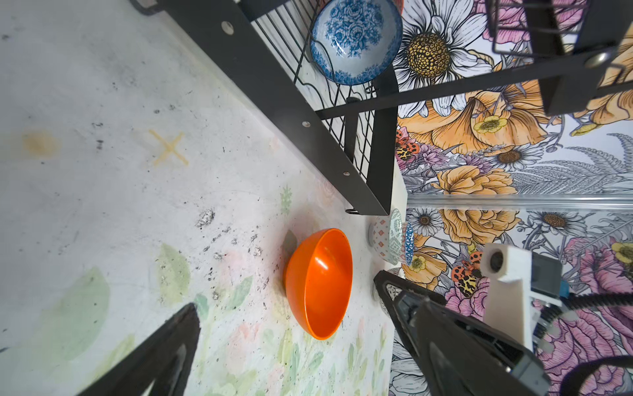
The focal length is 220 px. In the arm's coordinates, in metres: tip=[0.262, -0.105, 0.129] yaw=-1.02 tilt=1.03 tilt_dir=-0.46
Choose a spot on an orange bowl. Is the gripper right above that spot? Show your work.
Orange bowl: pixel (318, 284)
Spot straight below the gripper: (174, 263)
Offset right in the picture: about 0.164 m
Offset up in the picture: about -0.062 m
Picture right, in the arm's axes = (cos(yaw), sin(yaw)) = (cos(-1.02), sin(-1.02)) = (0.523, -0.852)
Picture up, in the arm's axes = (-sin(yaw), cos(yaw)) = (0.852, 0.523)
Move = offset right * picture right + offset up * picture up = 0.164 * (0.523, -0.852) + (-0.062) * (0.852, 0.523) = (0.033, -0.172) m
Target = tip + move = (0.262, -0.105) + (0.033, -0.172) = (0.295, -0.277) m
Length of the move = sqrt(0.033^2 + (-0.172)^2) = 0.175 m
Lined up (within 0.02 m)? 0.175 >= 0.02, so no
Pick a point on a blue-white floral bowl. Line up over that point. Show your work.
Blue-white floral bowl: pixel (356, 41)
Spot straight below the gripper: (174, 263)
Offset right in the picture: about 0.232 m
Offset up in the picture: about 0.261 m
Picture right, in the arm's axes = (cos(yaw), sin(yaw)) = (cos(-1.02), sin(-1.02)) = (0.523, -0.852)
Picture up, in the arm's axes = (-sin(yaw), cos(yaw)) = (0.852, 0.523)
Move = offset right * picture right + offset up * picture up = 0.232 * (0.523, -0.852) + 0.261 * (0.852, 0.523) = (0.344, -0.061) m
Target = tip + move = (0.262, -0.105) + (0.344, -0.061) = (0.606, -0.166) m
Length of the move = sqrt(0.344^2 + (-0.061)^2) = 0.349 m
Lined up before the move (within 0.02 m)? 0.349 >= 0.02, so no
